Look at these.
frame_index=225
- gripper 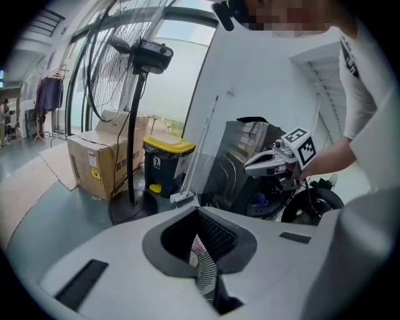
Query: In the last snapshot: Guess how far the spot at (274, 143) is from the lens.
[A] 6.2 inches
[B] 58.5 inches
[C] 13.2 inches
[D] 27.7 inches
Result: [C] 13.2 inches
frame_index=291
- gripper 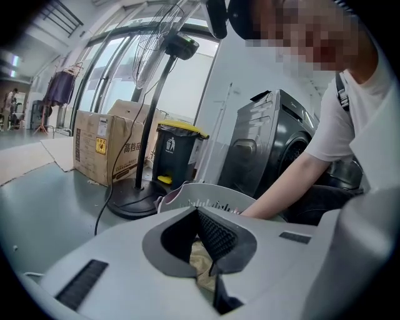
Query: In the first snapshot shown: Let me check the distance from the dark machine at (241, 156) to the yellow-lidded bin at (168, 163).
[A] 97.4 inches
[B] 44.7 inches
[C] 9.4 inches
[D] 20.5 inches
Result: [D] 20.5 inches
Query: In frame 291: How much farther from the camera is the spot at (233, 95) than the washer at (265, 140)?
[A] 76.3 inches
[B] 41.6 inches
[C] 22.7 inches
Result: [C] 22.7 inches
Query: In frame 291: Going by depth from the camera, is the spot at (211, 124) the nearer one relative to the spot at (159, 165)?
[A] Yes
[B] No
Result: [B] No
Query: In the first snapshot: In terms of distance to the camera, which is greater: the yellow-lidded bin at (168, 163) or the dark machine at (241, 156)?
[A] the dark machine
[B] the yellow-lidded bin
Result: [B] the yellow-lidded bin
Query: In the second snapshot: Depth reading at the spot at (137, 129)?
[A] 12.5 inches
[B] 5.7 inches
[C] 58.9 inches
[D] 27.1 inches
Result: [D] 27.1 inches
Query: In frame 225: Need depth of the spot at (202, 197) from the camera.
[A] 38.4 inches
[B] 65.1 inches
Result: [A] 38.4 inches
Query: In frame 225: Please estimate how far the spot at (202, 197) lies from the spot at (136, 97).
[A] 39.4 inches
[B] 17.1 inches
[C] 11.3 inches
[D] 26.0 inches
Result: [A] 39.4 inches
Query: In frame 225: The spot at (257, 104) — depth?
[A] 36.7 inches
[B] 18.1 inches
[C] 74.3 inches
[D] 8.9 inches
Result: [A] 36.7 inches
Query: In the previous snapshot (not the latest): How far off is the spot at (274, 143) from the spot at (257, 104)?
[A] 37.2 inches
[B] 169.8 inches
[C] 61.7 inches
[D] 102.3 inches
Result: [A] 37.2 inches
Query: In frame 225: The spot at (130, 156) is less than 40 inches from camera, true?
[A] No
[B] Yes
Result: [B] Yes
